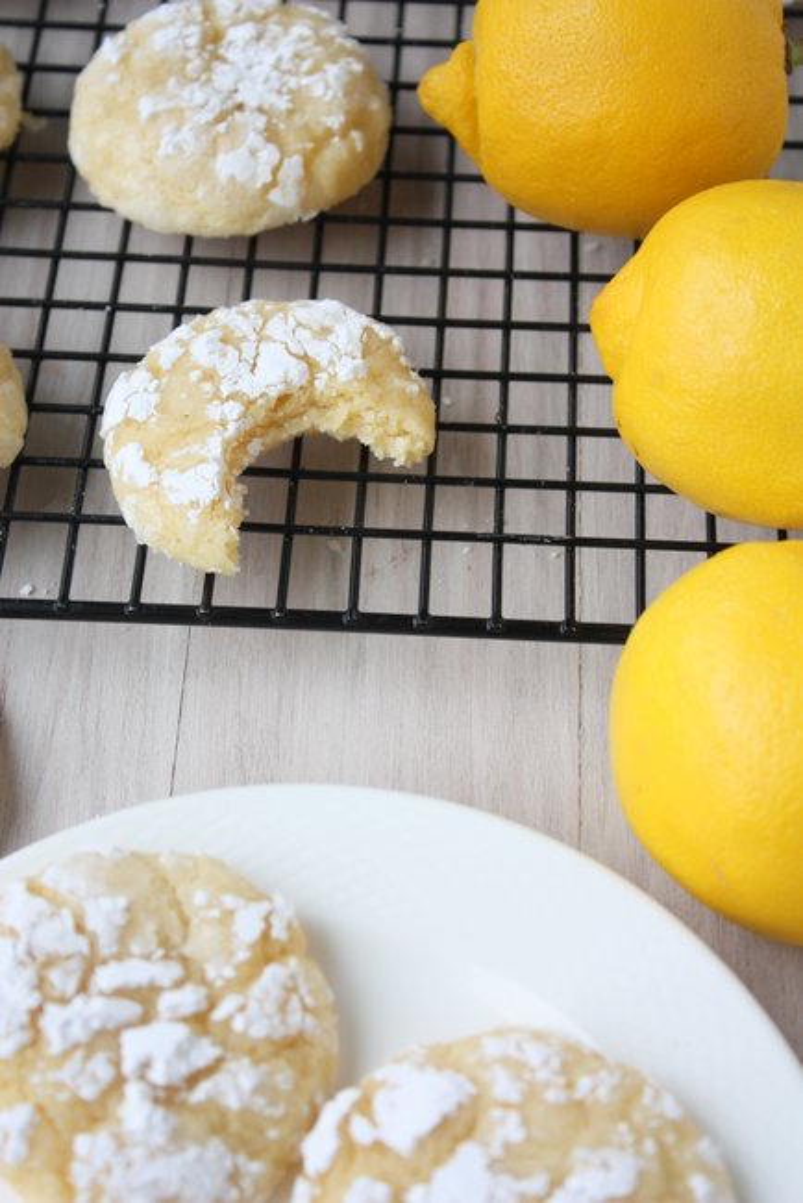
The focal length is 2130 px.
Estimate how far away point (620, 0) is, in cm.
37.0
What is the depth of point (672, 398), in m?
0.360
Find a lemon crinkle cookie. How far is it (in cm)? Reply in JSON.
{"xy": [250, 415], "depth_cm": 37.3}
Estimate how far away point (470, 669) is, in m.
0.397
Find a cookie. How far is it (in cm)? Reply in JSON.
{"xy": [507, 1129], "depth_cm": 32.3}
